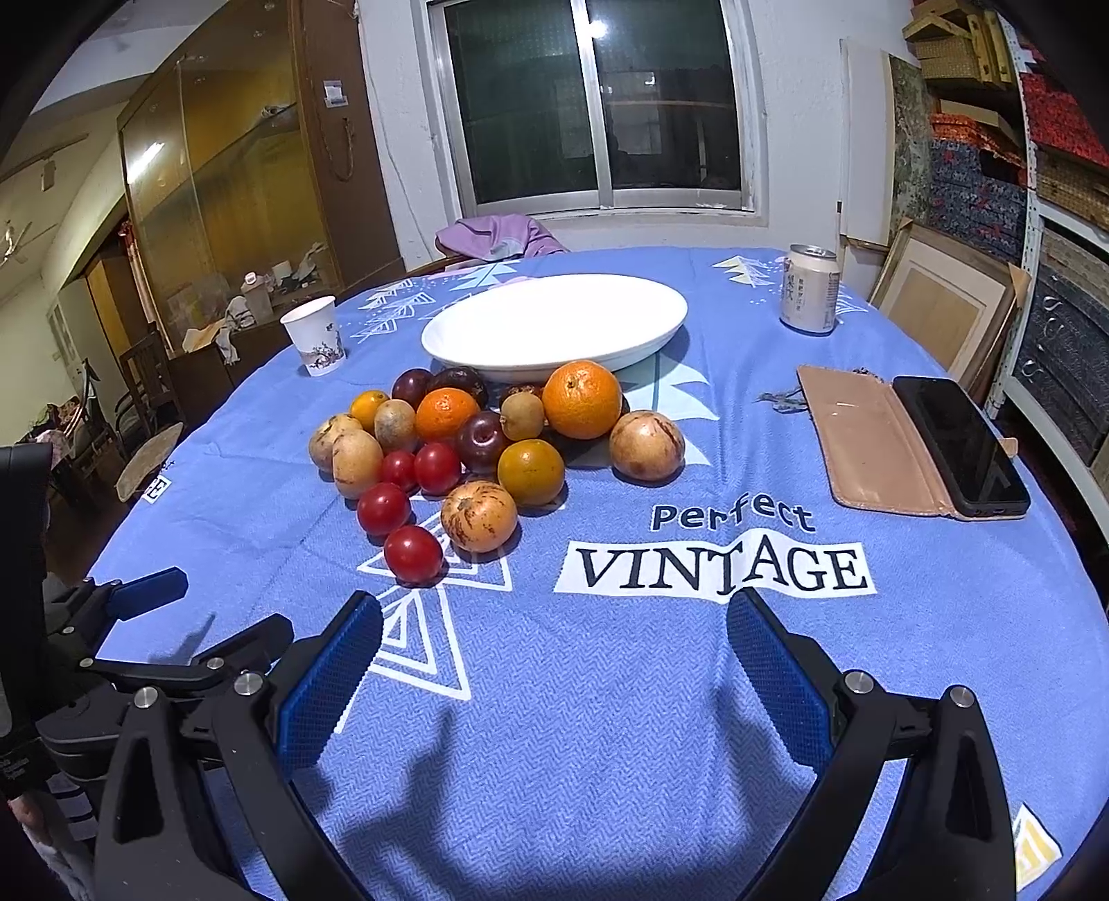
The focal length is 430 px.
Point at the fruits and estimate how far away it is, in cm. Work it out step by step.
Location: (479, 443)
Opposite edges: (467, 469), (497, 413)
Span in pixels = sqrt((497 - 467)^2 + (469 - 413)^2) = 64 px
Physical span ≈ 3.9 cm
Distance from the camera = focal length * physical span / span in pixels = 430 * 3.9 / 64 = 26.2 cm
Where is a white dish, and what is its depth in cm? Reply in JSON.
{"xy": [554, 325], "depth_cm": 43.5}
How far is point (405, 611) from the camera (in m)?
0.19
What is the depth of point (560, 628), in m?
0.18
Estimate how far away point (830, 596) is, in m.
0.17
